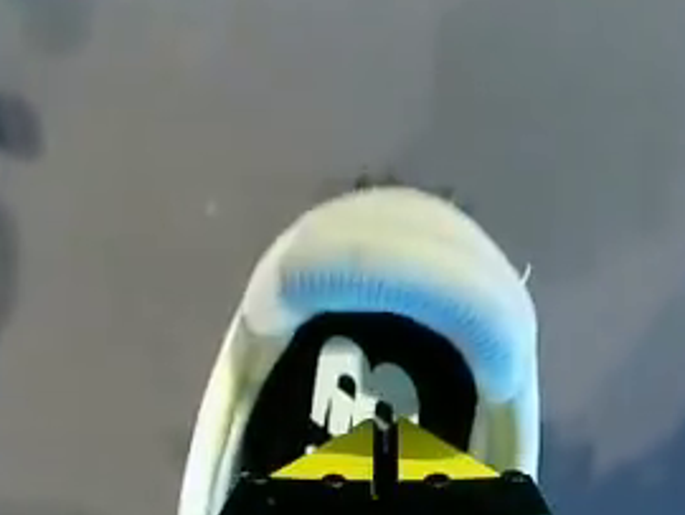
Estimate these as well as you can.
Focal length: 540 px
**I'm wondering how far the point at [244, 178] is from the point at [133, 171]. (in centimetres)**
~4.6 centimetres.

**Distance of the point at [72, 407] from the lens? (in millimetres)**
~185 millimetres.

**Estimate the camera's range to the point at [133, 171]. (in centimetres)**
~19.6 centimetres.

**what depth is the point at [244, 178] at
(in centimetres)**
~19.5 centimetres.

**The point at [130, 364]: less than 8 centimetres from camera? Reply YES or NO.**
NO.

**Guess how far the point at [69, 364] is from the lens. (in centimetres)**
~18.8 centimetres.

